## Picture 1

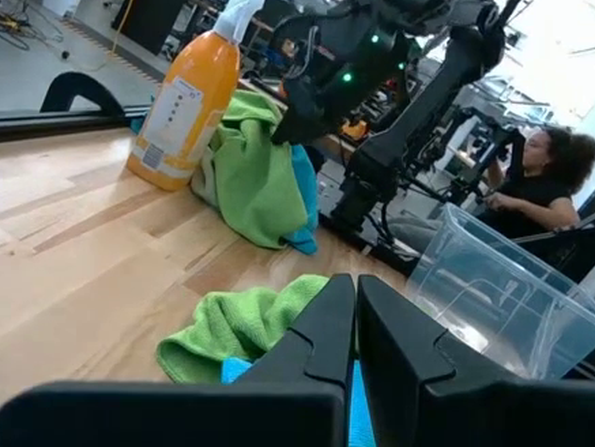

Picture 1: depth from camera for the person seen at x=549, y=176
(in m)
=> 1.94 metres
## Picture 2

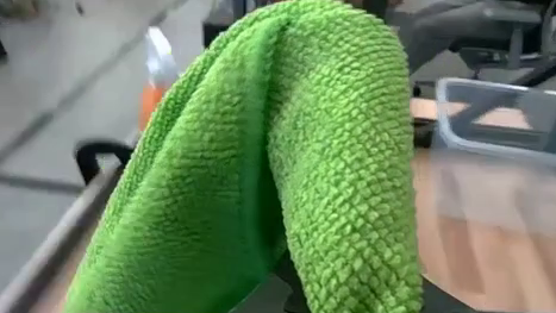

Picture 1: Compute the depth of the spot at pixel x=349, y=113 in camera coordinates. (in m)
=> 0.57 metres
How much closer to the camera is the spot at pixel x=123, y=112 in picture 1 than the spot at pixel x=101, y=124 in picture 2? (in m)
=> 1.71 metres
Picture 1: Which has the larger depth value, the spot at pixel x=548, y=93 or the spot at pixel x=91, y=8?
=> the spot at pixel x=91, y=8
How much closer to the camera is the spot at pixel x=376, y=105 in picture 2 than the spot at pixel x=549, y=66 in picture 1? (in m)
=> 4.50 metres
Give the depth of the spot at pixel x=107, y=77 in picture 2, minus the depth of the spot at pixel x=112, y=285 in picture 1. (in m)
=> 2.44 metres
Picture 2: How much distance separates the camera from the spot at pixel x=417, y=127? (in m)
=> 0.72 metres
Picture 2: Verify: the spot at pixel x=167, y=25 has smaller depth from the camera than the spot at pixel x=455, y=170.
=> nope
